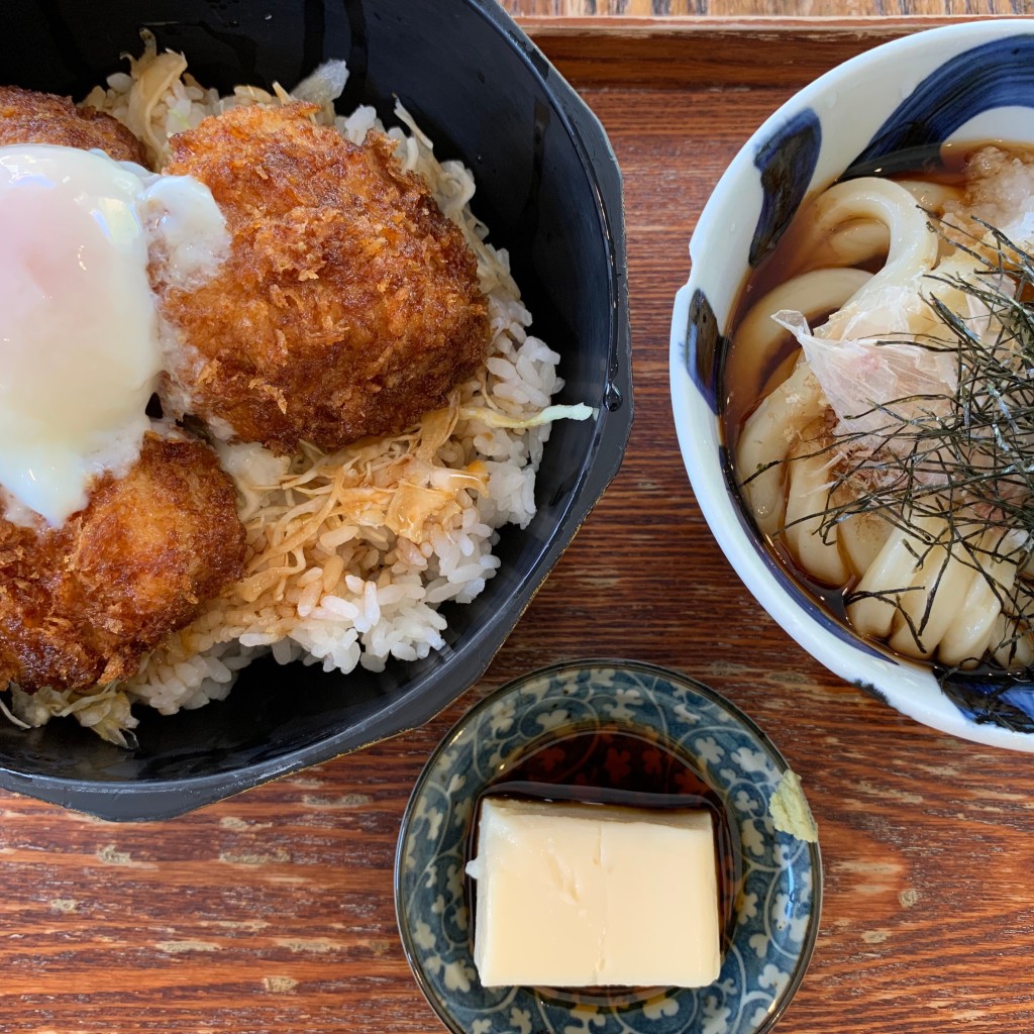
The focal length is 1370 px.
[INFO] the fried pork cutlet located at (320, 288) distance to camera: 11.3 in
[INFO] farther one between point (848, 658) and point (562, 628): point (562, 628)
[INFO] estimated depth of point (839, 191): 11.8 in
